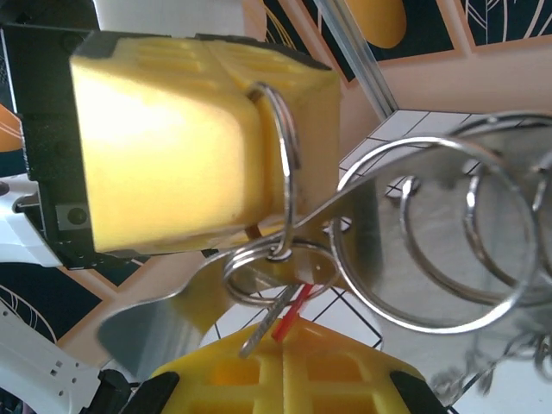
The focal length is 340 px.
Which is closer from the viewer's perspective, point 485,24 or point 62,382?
point 62,382

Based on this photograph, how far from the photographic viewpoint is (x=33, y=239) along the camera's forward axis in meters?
0.22

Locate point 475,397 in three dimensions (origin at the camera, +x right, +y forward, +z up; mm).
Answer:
(183, 309, -171)

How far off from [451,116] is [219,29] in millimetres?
642

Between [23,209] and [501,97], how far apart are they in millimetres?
661

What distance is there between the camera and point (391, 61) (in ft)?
2.38

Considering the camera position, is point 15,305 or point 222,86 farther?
point 15,305

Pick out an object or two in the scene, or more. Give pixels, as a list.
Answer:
- key (296, 308)
- small split ring (258, 263)

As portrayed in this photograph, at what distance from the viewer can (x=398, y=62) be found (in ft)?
2.32

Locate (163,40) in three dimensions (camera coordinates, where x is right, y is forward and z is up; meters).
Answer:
(-0.027, 0.082, 0.041)

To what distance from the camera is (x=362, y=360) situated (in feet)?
0.22

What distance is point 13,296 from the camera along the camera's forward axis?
0.68 meters

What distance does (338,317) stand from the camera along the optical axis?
1.535ft

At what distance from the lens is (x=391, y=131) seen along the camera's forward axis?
2.418 feet

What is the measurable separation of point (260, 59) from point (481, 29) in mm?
585

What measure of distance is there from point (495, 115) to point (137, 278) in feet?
2.54

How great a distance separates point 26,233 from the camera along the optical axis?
0.21m

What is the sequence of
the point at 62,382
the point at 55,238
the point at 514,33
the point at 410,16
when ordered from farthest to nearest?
the point at 410,16, the point at 514,33, the point at 62,382, the point at 55,238
